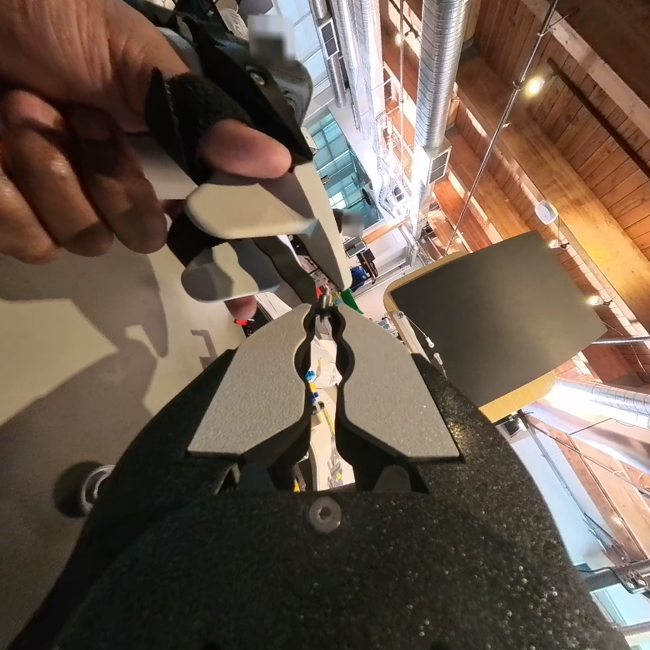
The real-world distance between the point at [384, 391] and the point at [276, 342] is approximately 42 mm.
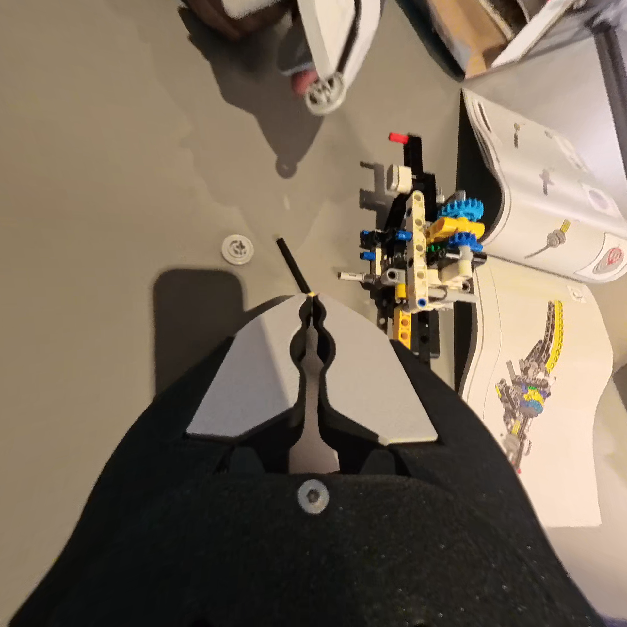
The real-world distance between the point at [614, 135] and the point at [341, 7] is approximately 390 mm.
